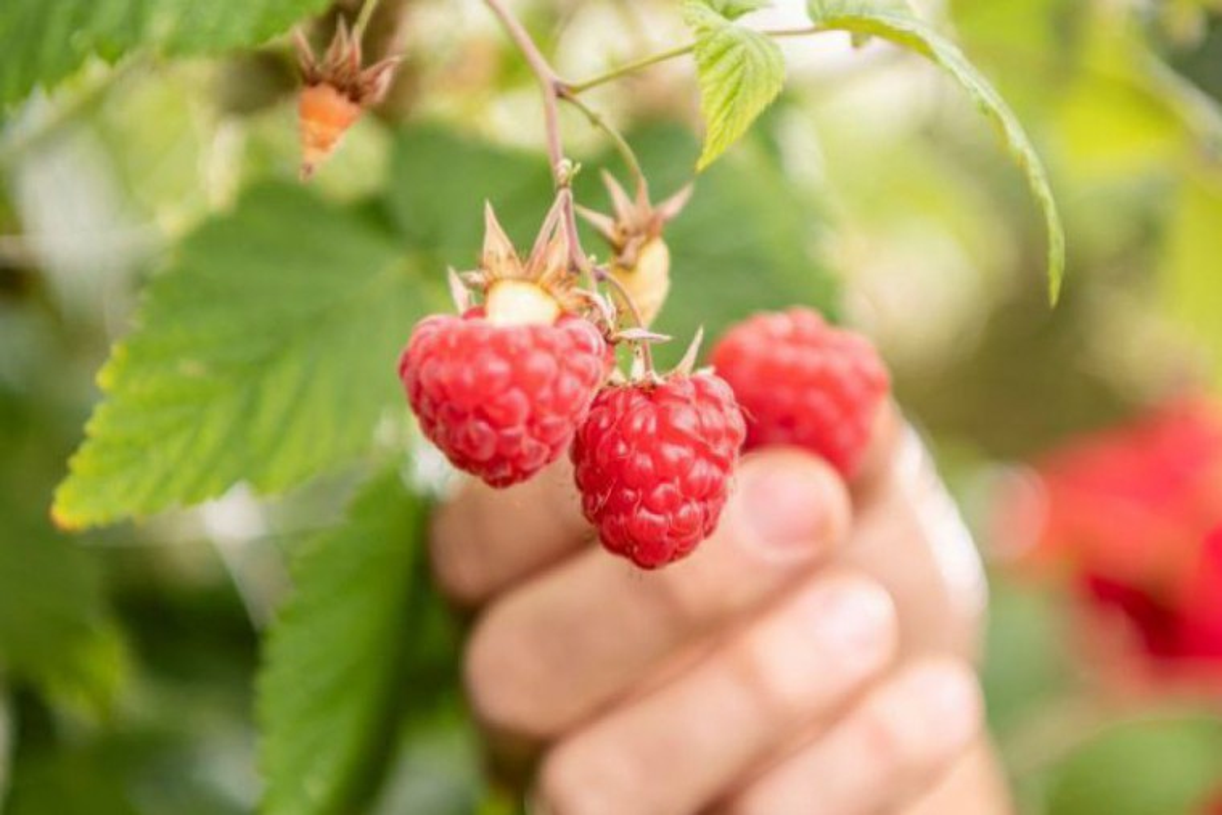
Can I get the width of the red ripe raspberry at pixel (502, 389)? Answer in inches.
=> ~0.8 inches.
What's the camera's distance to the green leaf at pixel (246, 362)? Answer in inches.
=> ~12.8 inches.
